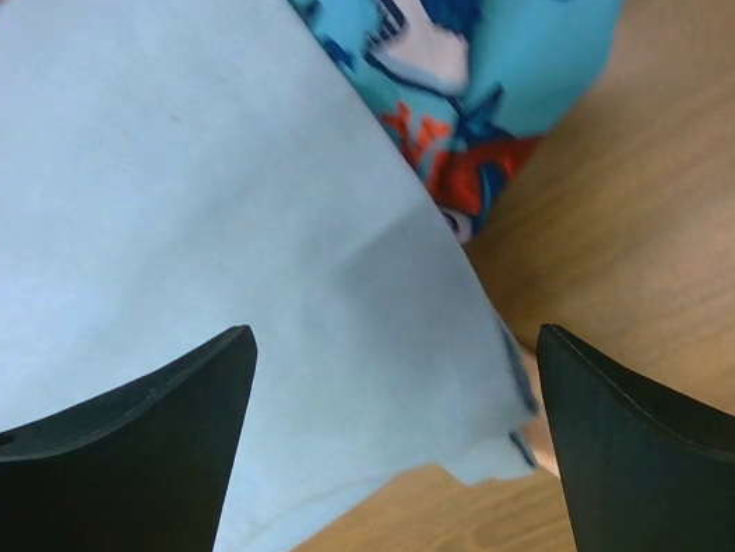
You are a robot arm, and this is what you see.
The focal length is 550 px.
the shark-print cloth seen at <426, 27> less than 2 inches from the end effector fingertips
No
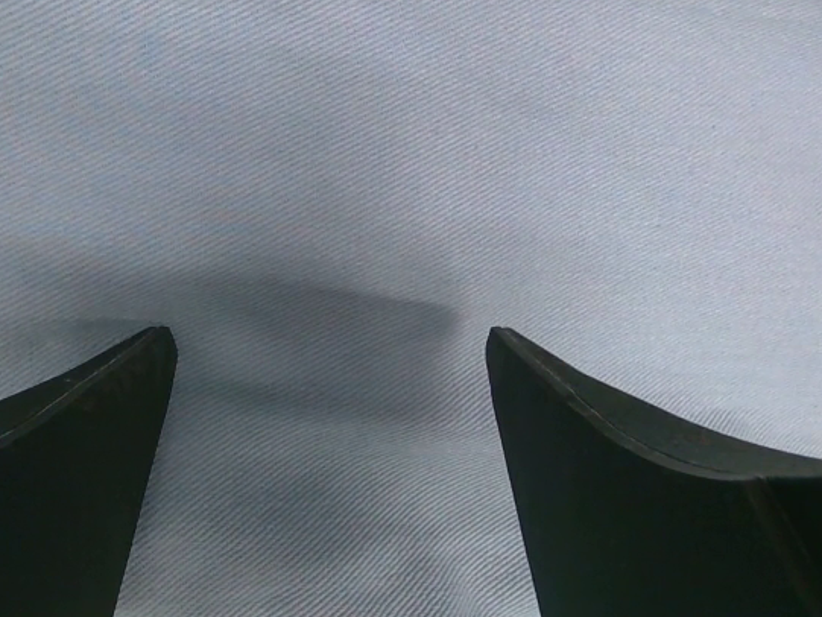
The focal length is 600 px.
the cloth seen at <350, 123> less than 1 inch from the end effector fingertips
No
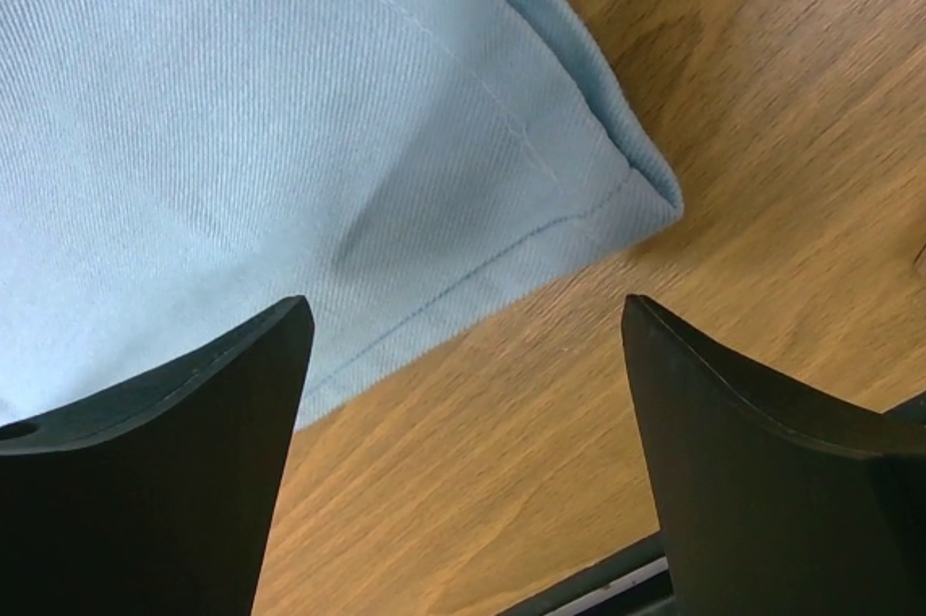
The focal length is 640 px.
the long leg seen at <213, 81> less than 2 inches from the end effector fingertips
No
